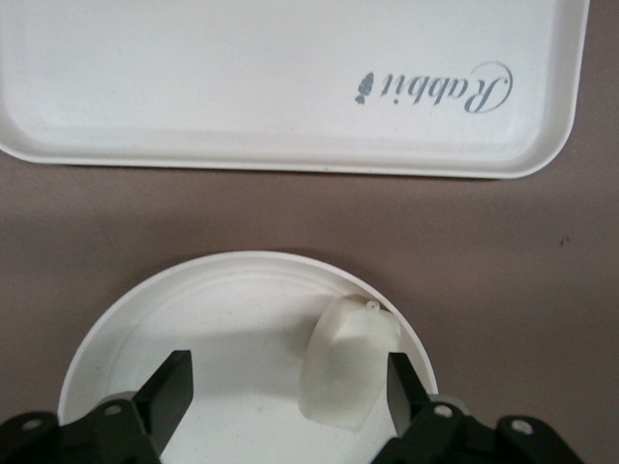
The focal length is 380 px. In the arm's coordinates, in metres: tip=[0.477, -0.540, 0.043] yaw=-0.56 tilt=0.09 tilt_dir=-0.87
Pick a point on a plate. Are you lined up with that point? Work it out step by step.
Plate: pixel (233, 320)
Going straight down, the gripper lands at: (287, 338)
Offset right in the image ~ -0.030 m
Offset up in the image ~ 0.012 m
Image right, in the arm's axes = (cos(yaw), sin(yaw)) = (cos(-0.56), sin(-0.56)) = (0.847, -0.531)
Image up, in the arm's axes = (-sin(yaw), cos(yaw)) = (0.531, 0.847)
Move = offset right * image right + offset up * image up = -0.030 * (0.847, -0.531) + 0.012 * (0.531, 0.847) = (-0.019, 0.026) m
Goal = tip + move = (0.477, -0.540) + (-0.019, 0.026) = (0.458, -0.514) m
Length of the move = sqrt((-0.019)**2 + 0.026**2) = 0.032 m
Lined up (within 0.02 m)? 0.032 >= 0.02, so no
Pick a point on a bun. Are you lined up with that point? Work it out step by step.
Bun: pixel (345, 363)
Going straight down, the gripper lands at: (287, 338)
Offset right in the image ~ 0.025 m
Offset up in the image ~ 0.003 m
Image right, in the arm's axes = (cos(yaw), sin(yaw)) = (cos(-0.56), sin(-0.56)) = (0.847, -0.531)
Image up, in the arm's axes = (-sin(yaw), cos(yaw)) = (0.531, 0.847)
Move = offset right * image right + offset up * image up = 0.025 * (0.847, -0.531) + 0.003 * (0.531, 0.847) = (0.023, -0.011) m
Goal = tip + move = (0.477, -0.540) + (0.023, -0.011) = (0.500, -0.551) m
Length of the move = sqrt(0.023**2 + (-0.011)**2) = 0.025 m
Lined up (within 0.02 m)? 0.025 >= 0.02, so no
